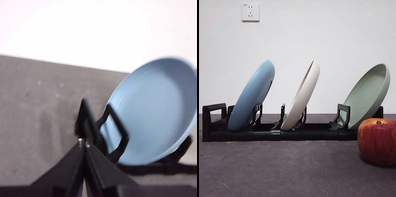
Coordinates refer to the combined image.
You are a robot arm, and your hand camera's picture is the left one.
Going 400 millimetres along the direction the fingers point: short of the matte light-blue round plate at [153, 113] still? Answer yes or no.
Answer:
no
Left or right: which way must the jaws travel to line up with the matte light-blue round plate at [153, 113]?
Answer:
right
